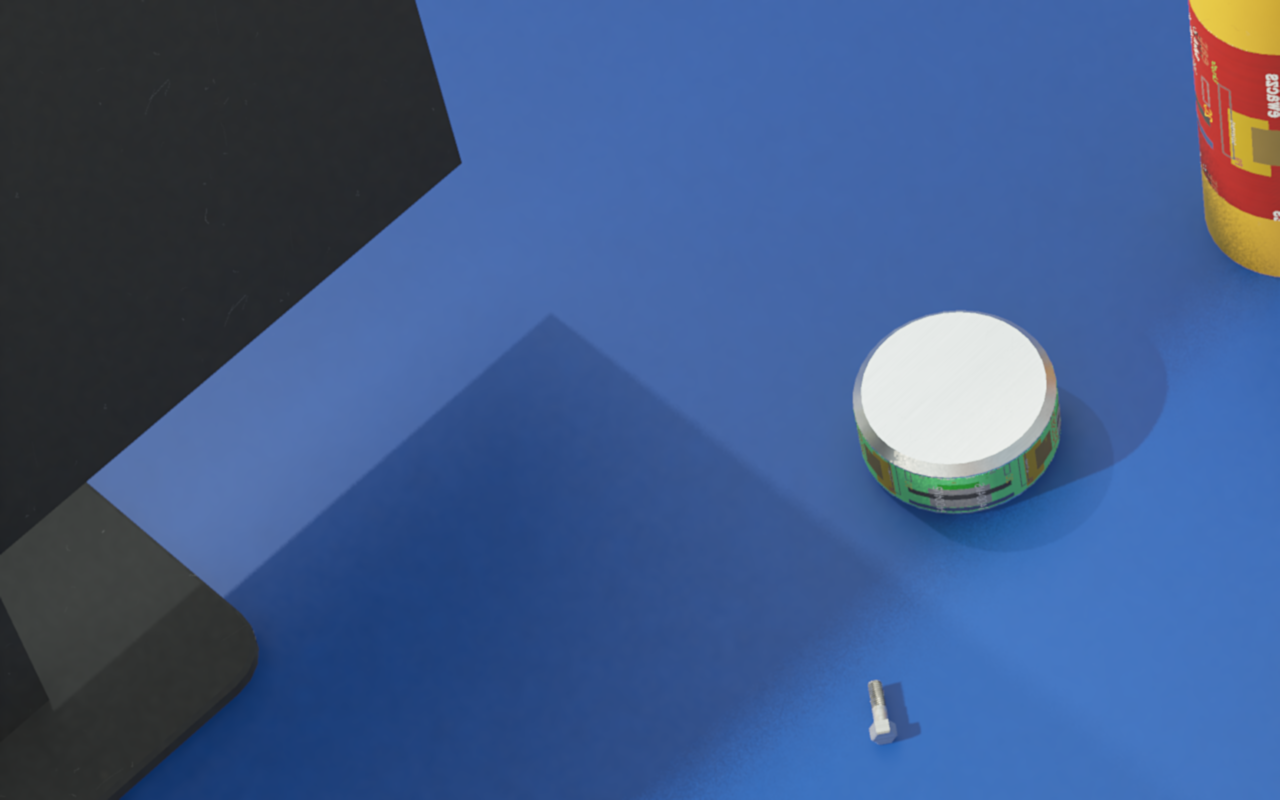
(1) More than 1 m between the camera and the can at (957, 411)?
Solution: yes
(2) the bolt at (880, 715) further than 3 m from cam
Solution: no
(3) Work out how far the point at (384, 237) is from the camera's viewpoint. Measure in meters. Number only.
Solution: 2.05
(4) I want to know how far the point at (1271, 512) is from the camera. Measure in meters. Number only.
Solution: 1.89
